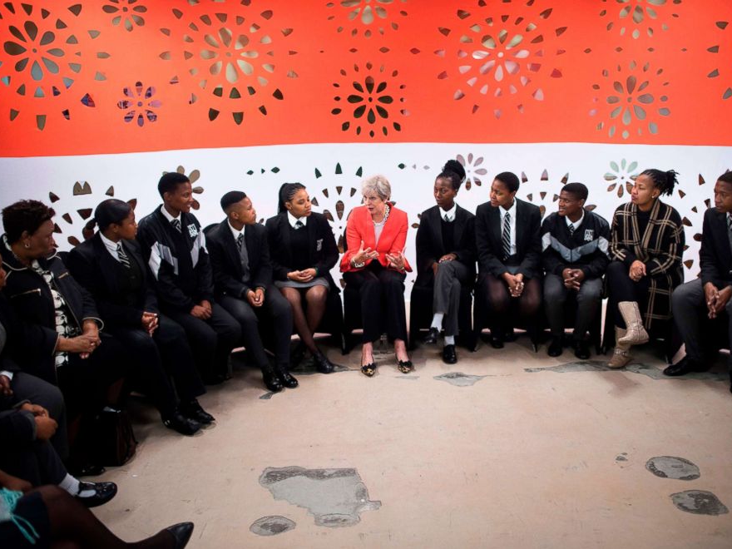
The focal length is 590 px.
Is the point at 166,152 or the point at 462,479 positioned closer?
the point at 462,479

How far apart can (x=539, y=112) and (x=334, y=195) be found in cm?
188

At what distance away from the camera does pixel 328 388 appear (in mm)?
3675

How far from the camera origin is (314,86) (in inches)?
189

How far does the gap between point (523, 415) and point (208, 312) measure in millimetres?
1953

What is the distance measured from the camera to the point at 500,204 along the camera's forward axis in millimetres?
4290

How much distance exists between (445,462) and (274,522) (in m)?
0.85

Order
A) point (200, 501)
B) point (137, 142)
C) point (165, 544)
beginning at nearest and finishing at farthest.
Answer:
point (165, 544)
point (200, 501)
point (137, 142)

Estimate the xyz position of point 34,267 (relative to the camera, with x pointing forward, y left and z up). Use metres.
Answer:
(2.74, 1.53, 0.03)

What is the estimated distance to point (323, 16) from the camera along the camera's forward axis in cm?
471

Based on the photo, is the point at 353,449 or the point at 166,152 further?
the point at 166,152

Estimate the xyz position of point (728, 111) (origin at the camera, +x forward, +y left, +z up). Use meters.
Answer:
(4.89, -3.07, 1.39)

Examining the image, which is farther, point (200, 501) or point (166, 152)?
point (166, 152)

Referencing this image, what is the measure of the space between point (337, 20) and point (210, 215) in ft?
6.18

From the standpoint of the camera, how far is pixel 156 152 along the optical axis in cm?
456

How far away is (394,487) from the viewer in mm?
2550

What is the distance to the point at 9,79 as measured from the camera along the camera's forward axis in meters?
4.18

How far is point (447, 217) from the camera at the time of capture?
4354mm

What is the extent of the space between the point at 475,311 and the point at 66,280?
2631 mm

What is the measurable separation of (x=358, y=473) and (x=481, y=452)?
24.0 inches

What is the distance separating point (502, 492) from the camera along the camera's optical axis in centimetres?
247

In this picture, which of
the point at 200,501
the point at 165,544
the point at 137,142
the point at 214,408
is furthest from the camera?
the point at 137,142

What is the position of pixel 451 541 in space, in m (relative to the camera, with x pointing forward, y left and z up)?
(2.16, -0.32, -0.99)
